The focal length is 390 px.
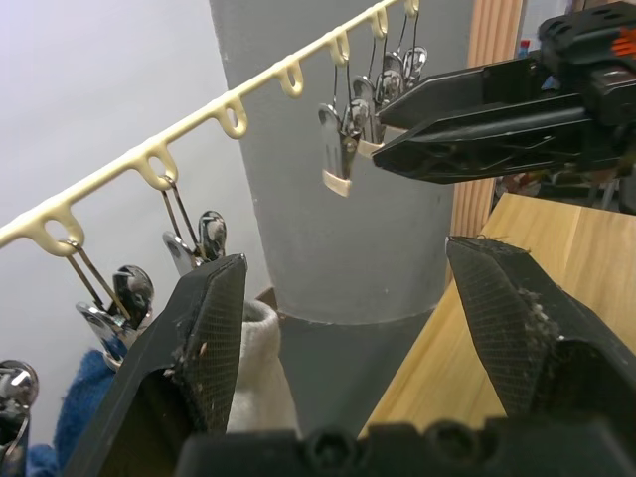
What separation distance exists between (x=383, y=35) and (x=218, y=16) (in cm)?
80.9

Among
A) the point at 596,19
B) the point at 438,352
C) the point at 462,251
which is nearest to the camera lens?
the point at 462,251

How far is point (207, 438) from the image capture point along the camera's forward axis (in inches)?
2.12

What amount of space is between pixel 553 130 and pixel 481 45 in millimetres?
357

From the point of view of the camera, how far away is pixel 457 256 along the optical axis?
10.3 centimetres

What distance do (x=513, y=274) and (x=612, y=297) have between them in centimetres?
38.3

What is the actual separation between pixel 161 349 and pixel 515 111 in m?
0.125

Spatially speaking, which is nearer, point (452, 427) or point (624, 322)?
point (452, 427)

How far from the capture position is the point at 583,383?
6.3cm

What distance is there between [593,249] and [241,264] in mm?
457

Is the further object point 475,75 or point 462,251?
point 475,75

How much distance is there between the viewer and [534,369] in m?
0.066

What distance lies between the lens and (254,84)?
6.48 inches

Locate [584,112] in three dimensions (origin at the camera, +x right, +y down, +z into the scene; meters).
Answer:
(0.084, -0.038, 0.121)

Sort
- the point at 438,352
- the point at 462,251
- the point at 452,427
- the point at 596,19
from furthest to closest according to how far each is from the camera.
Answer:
the point at 438,352 > the point at 596,19 > the point at 462,251 > the point at 452,427

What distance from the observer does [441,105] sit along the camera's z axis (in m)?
0.174

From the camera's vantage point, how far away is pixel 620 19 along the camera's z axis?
0.449 ft

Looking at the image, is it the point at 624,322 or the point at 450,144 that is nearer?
the point at 450,144

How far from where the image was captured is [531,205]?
0.525 meters

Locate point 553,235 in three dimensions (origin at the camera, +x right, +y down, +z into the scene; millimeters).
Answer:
(280, 0, 461)

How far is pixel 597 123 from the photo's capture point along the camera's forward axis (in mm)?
120

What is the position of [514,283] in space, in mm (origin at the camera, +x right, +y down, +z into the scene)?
(37, 9, 73)

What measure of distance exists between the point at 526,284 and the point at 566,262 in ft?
1.352
